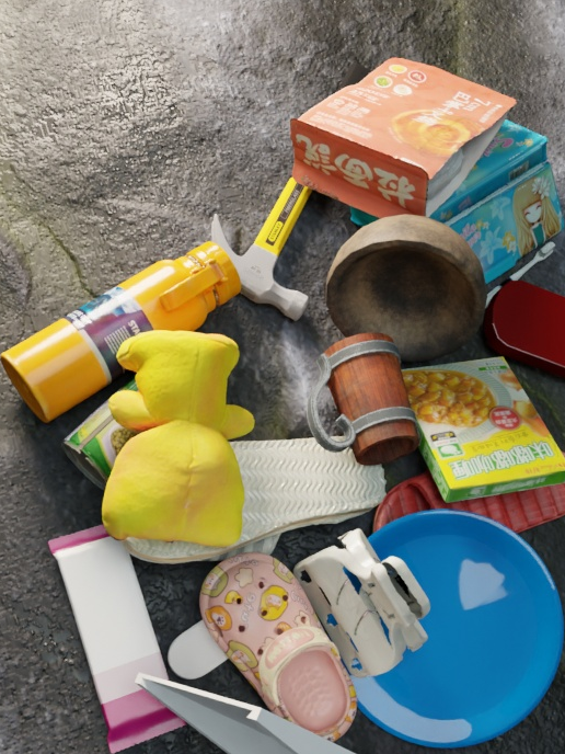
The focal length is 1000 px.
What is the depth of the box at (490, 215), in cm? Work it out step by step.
Edge pixels: (445, 224), (546, 136)
Physical size parallel to the image plane ≈ 14.8 cm
Size in pixels = √((546 - 445)² + (224 - 136)²) = 134 px
Depth = focal length · physical size / size in pixels = 1000 · 14.8 / 134 = 110.4 cm
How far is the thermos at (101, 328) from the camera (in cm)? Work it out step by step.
Edge pixels: (17, 392), (233, 263)
Physical size parallel to the image plane ≈ 24.0 cm
Size in pixels = √((233 - 17)² + (392 - 263)²) = 252 px
Depth = focal length · physical size / size in pixels = 1000 · 24.0 / 252 = 95.2 cm
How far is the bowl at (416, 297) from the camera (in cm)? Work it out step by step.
Edge pixels: (325, 288), (487, 288)
Physical size parallel to the image plane ≈ 16.4 cm
Size in pixels = 487 - 325 = 162 px
Depth = focal length · physical size / size in pixels = 1000 · 16.4 / 162 = 101.2 cm
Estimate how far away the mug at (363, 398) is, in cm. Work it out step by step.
Edge pixels: (364, 332), (364, 465)
Physical size parallel to the image plane ≈ 13.0 cm
Size in pixels = 465 - 332 = 133 px
Depth = focal length · physical size / size in pixels = 1000 · 13.0 / 133 = 97.7 cm
